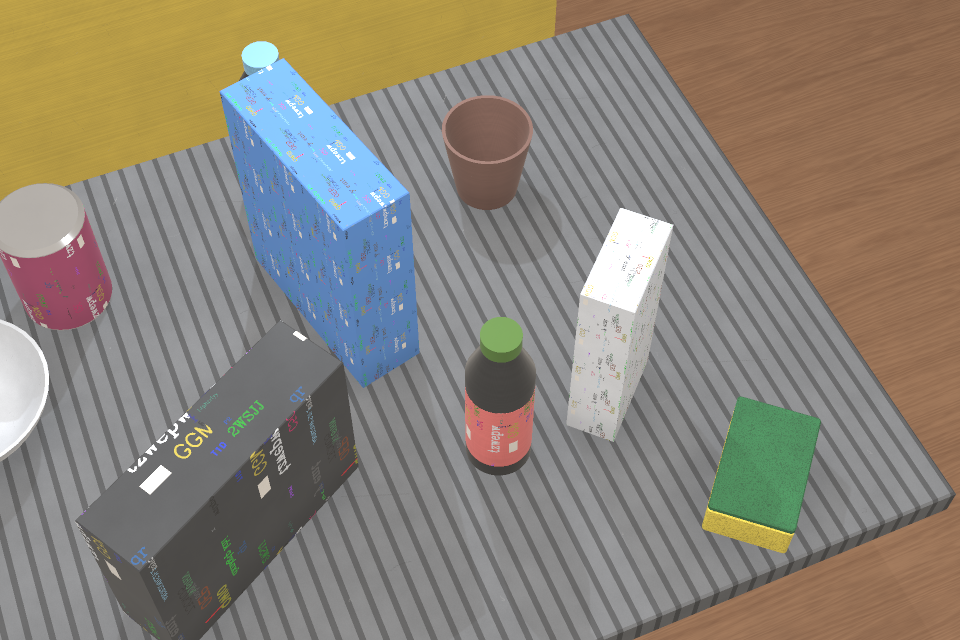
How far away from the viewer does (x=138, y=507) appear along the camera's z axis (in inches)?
35.91

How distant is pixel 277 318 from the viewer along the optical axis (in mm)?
1181

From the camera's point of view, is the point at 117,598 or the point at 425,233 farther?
the point at 425,233

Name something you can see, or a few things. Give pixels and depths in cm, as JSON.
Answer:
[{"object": "cup", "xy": [487, 140], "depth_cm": 125.3}, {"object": "box", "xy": [617, 322], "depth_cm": 98.2}]

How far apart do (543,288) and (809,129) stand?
116.2 centimetres

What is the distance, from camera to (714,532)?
106.9cm

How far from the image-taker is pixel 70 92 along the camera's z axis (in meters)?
1.414

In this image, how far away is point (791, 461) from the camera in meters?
1.060

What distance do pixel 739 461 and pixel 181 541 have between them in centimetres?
41.8

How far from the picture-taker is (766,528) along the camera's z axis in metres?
1.038

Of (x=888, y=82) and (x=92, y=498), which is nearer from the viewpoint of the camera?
(x=92, y=498)

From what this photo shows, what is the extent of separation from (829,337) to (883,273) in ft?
3.120

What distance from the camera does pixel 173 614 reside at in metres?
0.963

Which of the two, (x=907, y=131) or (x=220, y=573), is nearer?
(x=220, y=573)

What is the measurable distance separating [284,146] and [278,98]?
4.7 cm

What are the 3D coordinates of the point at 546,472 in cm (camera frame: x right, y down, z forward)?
(5.2, 11.9, 110.1)

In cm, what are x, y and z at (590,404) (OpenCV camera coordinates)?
(8.5, 6.5, 108.4)

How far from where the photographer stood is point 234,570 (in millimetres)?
1009
